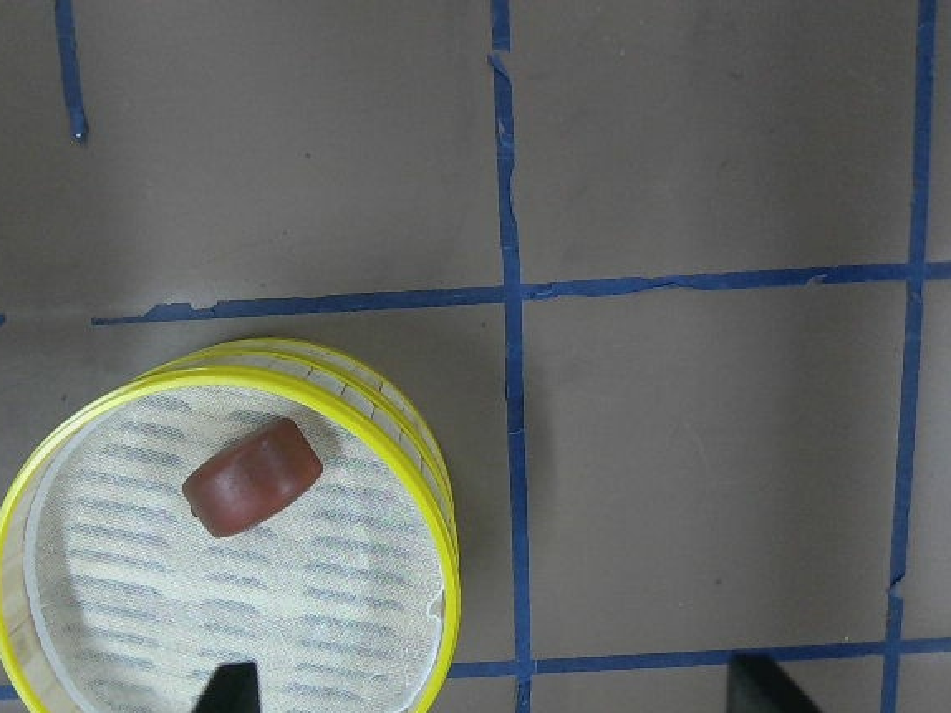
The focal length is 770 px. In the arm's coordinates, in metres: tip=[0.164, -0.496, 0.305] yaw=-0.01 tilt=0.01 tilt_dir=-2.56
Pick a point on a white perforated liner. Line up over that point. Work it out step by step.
White perforated liner: at (163, 614)
Going straight down, the gripper lands at: (454, 434)
Offset right in the picture ≈ -0.154 m
Offset up in the picture ≈ -0.078 m
Picture right, in the arm's axes = (cos(yaw), sin(yaw)) = (cos(-0.01), sin(-0.01)) = (1.000, -0.010)
Picture up, in the arm's axes = (-sin(yaw), cos(yaw)) = (0.010, 1.000)
Move = offset right * picture right + offset up * picture up = -0.154 * (1.000, -0.010) + (-0.078) * (0.010, 1.000) = (-0.155, -0.076) m
Target = tip + move = (0.164, -0.496) + (-0.155, -0.076) = (0.009, -0.572) m
Distance to move = sqrt((-0.155)^2 + (-0.076)^2) = 0.173 m
Lined up before the move (within 0.02 m)? 0.173 >= 0.02, so no
